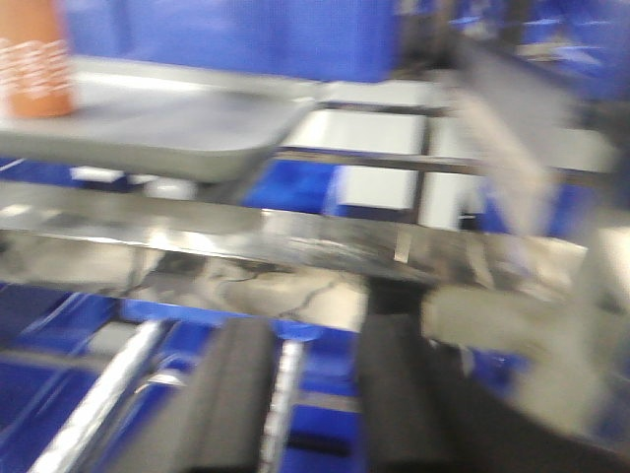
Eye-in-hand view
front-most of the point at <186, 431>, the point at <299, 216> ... The point at <186, 431>
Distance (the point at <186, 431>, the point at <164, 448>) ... 0.4 centimeters
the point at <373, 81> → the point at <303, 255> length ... 36.8 centimeters
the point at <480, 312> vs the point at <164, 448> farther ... The point at <480, 312>
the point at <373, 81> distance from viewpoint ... 60.0 centimeters
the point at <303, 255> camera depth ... 29.6 centimeters
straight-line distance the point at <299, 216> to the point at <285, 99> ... 18.0 centimeters
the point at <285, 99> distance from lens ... 45.7 centimeters
